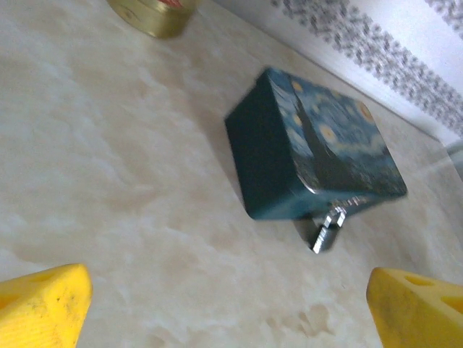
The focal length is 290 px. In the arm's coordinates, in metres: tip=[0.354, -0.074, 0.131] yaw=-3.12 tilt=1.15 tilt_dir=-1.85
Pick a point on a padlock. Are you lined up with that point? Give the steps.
Padlock: pixel (327, 225)
Going straight down, the gripper lands at: (123, 321)
Offset right in the image ≈ 0.171 m
Offset up in the image ≈ 0.094 m
Image right, in the arm's axes = (cos(yaw), sin(yaw)) = (cos(-3.12), sin(-3.12)) = (-1.000, -0.022)
Image up, in the arm's axes = (-sin(yaw), cos(yaw)) = (0.022, -1.000)
Move = offset right * image right + offset up * image up = 0.171 * (-1.000, -0.022) + 0.094 * (0.022, -1.000) = (-0.169, -0.098) m
Goal = tip + move = (0.354, -0.074) + (-0.169, -0.098) = (0.185, -0.172) m
Length of the move = sqrt((-0.169)^2 + (-0.098)^2) = 0.195 m
Lined up (within 0.02 m)? 0.195 >= 0.02, so no
